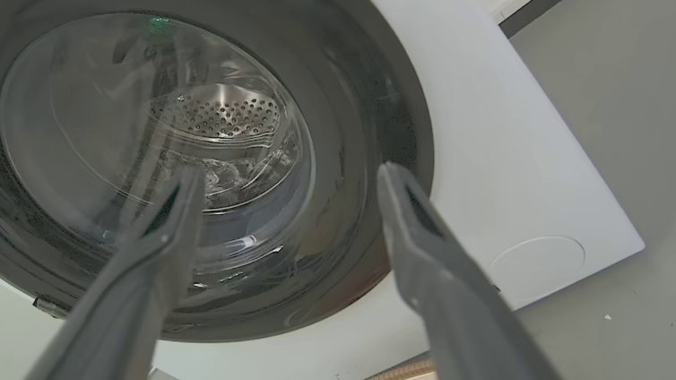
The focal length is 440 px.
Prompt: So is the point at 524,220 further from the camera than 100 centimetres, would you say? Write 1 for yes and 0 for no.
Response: 0

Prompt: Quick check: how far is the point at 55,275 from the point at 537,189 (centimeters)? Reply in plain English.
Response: That's roughly 53.8 centimetres.

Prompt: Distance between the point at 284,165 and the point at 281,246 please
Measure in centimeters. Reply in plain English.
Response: That's roughly 8.9 centimetres.

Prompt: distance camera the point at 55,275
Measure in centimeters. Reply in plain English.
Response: About 48.6 centimetres.

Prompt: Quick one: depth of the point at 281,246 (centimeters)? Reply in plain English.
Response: That's 48.9 centimetres.

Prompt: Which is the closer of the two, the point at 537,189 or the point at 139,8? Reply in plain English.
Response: The point at 139,8 sits closer.

